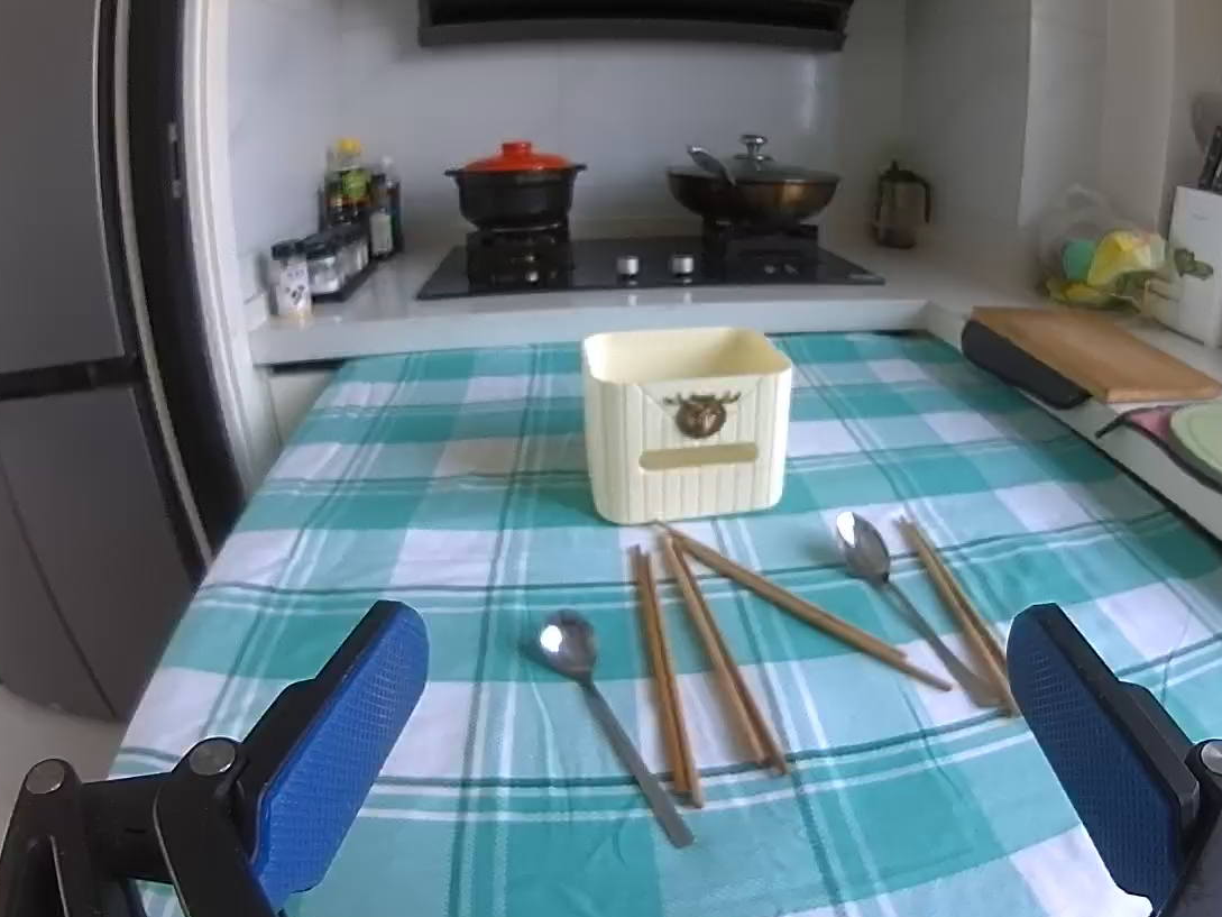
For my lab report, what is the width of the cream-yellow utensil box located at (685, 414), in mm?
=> Around 162 millimetres
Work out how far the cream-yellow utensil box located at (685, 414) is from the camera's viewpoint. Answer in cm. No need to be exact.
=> Around 53 centimetres
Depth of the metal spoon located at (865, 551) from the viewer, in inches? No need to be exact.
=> Around 20 inches
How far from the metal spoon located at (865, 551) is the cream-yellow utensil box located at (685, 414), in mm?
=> Around 173 millimetres
